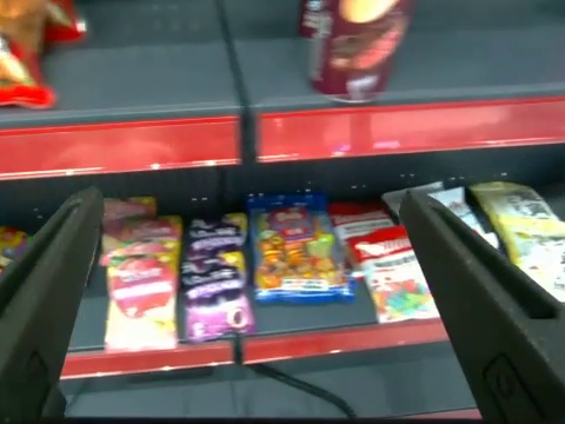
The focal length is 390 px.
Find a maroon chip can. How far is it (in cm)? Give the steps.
Location: (360, 30)
Edges: (312, 51), (394, 51)
Size in the image = 394 - 312 = 82 px
Physical size ≈ 6.2 cm
Depth = focal length * physical size / size in the image = 390 * 6.2 / 82 = 29.5 cm
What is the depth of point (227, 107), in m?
0.31
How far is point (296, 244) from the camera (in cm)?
69.5
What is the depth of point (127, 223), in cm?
76.2
